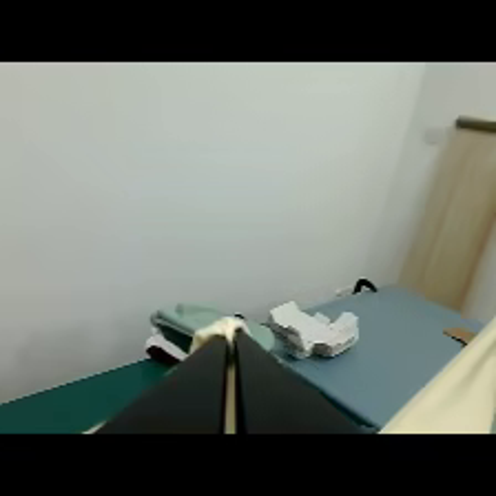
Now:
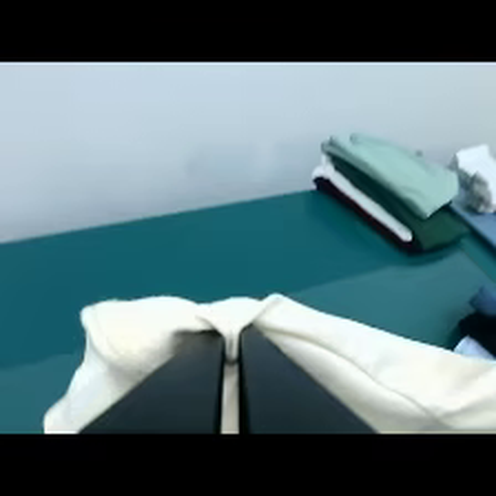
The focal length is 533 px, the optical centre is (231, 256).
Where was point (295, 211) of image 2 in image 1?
[130, 383]
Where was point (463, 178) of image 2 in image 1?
[279, 331]
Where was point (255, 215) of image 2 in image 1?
[91, 393]
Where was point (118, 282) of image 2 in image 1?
out of view
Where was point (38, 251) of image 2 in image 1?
out of view
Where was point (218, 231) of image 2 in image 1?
[52, 415]
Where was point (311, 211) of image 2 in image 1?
[146, 381]
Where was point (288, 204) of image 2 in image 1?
[123, 377]
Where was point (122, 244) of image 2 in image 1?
out of view
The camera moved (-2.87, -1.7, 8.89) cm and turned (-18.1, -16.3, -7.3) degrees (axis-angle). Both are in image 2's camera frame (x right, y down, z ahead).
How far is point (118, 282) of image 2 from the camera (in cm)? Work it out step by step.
In image 1: out of view, so can't triangulate
Depth ≈ 105.8 cm
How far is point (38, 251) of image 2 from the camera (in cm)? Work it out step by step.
In image 1: out of view, so can't triangulate
Depth ≈ 110.4 cm
